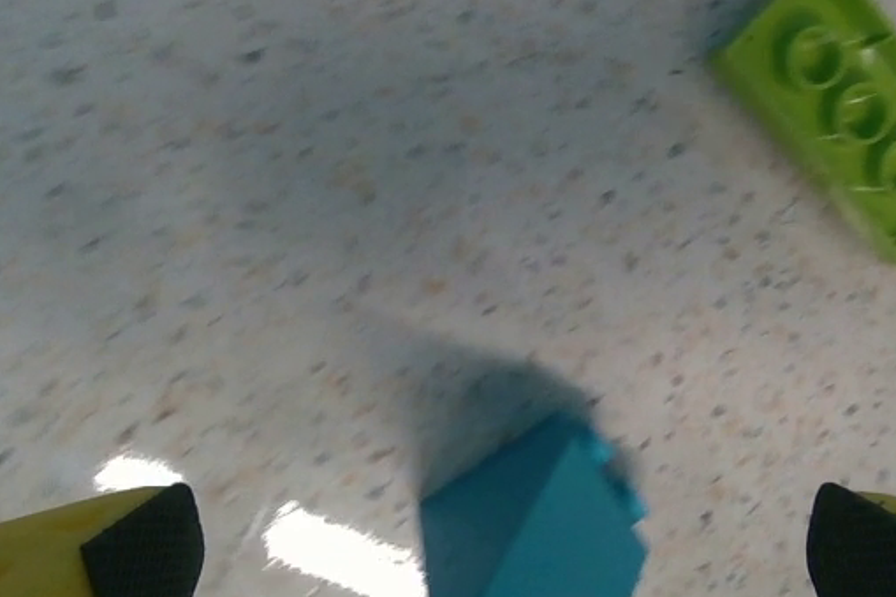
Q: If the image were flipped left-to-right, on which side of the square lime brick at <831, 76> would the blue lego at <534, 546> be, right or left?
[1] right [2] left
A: 1
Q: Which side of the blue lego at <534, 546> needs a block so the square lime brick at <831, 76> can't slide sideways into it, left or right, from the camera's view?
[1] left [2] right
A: 2
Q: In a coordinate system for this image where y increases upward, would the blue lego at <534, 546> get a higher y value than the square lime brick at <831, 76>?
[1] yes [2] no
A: 2
